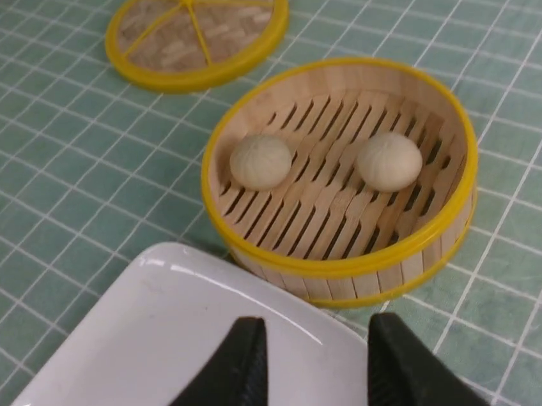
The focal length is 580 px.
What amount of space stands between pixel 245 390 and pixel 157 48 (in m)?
0.659

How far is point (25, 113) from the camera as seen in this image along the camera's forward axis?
0.733 meters

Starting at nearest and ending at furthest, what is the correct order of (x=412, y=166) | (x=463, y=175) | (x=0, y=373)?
1. (x=463, y=175)
2. (x=412, y=166)
3. (x=0, y=373)

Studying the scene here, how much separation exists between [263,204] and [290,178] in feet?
0.117

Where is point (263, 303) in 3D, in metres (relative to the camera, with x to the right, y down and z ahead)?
(-0.006, 0.081, 0.466)

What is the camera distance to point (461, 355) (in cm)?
41.7

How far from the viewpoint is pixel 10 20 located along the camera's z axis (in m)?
0.891

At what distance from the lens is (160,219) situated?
0.568 m

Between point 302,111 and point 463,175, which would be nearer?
point 463,175

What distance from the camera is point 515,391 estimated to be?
393 millimetres

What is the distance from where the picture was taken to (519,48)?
59.1cm

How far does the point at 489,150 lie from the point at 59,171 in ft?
1.476

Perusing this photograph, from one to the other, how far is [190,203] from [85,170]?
14.5 centimetres

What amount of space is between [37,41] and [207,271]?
0.523 m

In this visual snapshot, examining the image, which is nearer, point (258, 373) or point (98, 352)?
point (258, 373)

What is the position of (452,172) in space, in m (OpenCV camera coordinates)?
(0.149, -0.026, 0.472)

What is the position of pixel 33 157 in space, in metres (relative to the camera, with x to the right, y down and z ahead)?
(-0.270, -0.052, 0.675)

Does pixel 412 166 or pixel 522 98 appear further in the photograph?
pixel 522 98

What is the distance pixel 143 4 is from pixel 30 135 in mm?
219

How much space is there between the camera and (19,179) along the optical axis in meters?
0.656

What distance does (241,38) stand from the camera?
671 millimetres

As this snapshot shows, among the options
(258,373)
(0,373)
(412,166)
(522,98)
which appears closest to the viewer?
(258,373)

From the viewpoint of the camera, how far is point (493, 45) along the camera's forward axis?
0.601m
